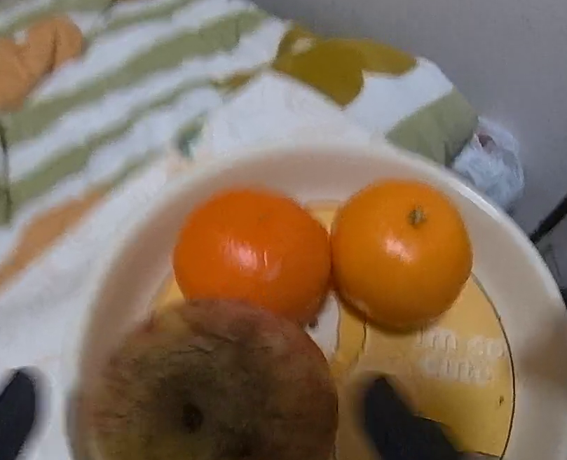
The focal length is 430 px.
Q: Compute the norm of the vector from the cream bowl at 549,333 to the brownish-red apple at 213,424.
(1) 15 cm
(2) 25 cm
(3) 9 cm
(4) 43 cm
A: 1
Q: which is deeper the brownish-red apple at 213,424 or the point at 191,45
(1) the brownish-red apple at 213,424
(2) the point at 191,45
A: 2
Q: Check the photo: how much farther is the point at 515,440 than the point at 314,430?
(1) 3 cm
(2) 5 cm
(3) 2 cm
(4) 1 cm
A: 2
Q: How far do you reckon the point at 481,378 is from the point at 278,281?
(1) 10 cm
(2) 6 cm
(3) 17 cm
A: 1
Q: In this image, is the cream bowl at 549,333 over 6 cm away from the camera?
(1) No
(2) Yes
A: 2
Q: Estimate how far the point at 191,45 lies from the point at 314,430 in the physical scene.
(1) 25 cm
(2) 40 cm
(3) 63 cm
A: 3
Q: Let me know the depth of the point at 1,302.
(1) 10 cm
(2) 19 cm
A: 2
